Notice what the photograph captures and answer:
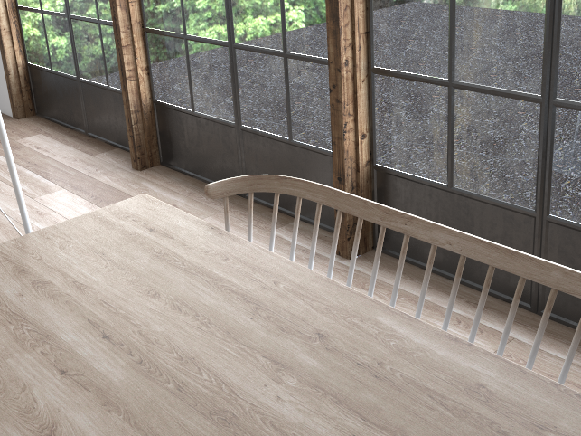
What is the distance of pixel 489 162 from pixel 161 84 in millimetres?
2252

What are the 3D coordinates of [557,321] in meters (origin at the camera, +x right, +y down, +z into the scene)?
(0.99, 0.38, 3.03)

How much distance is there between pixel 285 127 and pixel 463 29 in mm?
1192

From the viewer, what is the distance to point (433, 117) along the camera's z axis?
316 cm

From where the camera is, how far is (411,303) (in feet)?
10.6

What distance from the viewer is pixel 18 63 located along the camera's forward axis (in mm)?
5922

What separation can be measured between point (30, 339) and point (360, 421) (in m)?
0.74

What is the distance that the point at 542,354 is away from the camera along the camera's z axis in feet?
9.37

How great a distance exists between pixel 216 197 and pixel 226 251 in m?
0.33

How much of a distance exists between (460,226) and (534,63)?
76 cm

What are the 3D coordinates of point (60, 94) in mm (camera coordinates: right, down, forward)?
(-1661, -891, 5675)

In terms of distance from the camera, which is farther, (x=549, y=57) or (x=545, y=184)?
(x=545, y=184)

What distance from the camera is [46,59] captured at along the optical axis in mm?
5681

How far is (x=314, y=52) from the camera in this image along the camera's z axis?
3.55 m

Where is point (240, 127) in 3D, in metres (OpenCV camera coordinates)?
(-0.26, -0.47, 4.14)

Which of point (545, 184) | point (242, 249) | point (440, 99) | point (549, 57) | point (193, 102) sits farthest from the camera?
point (193, 102)

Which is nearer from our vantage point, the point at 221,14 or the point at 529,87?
the point at 529,87

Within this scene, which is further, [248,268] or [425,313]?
[425,313]

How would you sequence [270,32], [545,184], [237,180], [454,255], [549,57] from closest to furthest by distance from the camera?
[237,180]
[549,57]
[545,184]
[454,255]
[270,32]

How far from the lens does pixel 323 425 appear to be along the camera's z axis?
1.40 m

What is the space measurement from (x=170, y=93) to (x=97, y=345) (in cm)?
307

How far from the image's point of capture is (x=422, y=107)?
10.4ft

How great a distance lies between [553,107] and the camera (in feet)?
9.00
